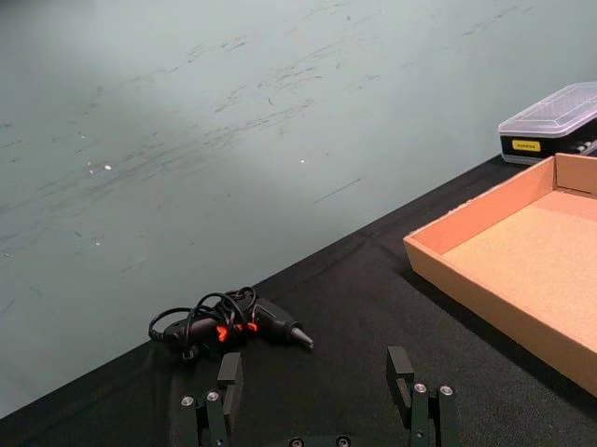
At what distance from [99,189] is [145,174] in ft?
0.262

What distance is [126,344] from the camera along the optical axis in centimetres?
71.8

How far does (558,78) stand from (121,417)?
104.4 centimetres

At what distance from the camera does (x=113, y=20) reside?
1.823 feet

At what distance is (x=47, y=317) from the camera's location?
2.146 ft

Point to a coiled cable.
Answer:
[232,321]

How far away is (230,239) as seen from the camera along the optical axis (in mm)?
717

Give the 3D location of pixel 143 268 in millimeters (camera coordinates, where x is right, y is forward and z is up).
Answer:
(-292, 681, -94)

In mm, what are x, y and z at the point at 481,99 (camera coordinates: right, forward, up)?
(396, 795, 259)

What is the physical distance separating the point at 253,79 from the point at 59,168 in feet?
1.157

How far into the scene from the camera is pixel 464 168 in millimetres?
838

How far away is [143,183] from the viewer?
638 millimetres

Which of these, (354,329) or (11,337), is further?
(11,337)

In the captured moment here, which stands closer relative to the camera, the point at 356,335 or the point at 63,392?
the point at 356,335

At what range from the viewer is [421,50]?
0.718 meters

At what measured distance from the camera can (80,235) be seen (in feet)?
2.069

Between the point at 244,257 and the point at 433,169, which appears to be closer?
the point at 244,257

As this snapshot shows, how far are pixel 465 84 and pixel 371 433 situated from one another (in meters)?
0.746
